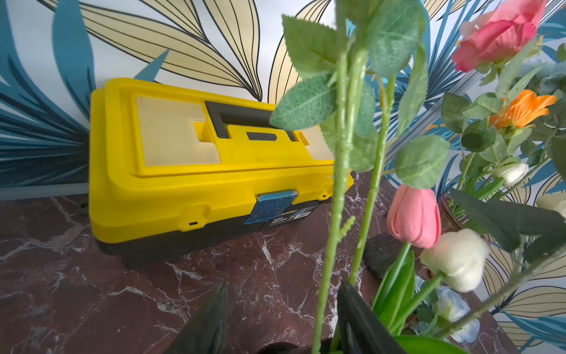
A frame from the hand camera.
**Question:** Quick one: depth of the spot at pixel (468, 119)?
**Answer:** Estimated at 289 millimeters.

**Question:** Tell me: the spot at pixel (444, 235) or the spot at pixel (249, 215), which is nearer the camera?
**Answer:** The spot at pixel (444, 235), by the look of it.

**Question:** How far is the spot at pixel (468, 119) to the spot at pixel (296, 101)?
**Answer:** approx 339 millimeters

